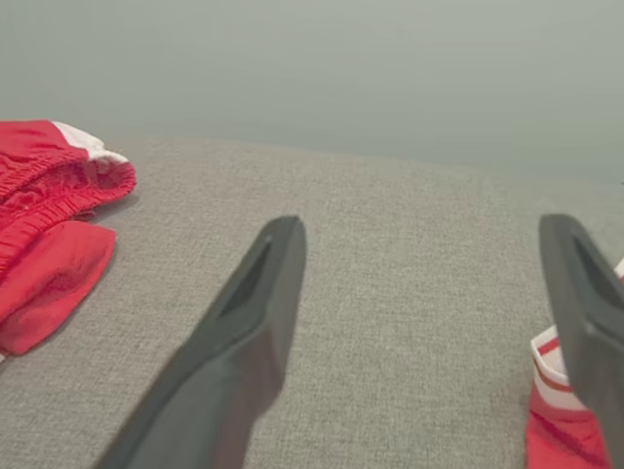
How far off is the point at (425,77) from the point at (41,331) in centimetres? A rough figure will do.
approx. 52 cm

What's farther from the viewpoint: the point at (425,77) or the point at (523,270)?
the point at (425,77)

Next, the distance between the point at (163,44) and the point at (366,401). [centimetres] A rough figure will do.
approx. 57 cm

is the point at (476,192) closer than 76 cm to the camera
yep

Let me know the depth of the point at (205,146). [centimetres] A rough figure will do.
approx. 45 cm

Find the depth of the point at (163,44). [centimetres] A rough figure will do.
approx. 70 cm

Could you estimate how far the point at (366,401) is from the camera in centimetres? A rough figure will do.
approx. 24 cm

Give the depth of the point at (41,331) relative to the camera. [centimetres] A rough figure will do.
approx. 27 cm

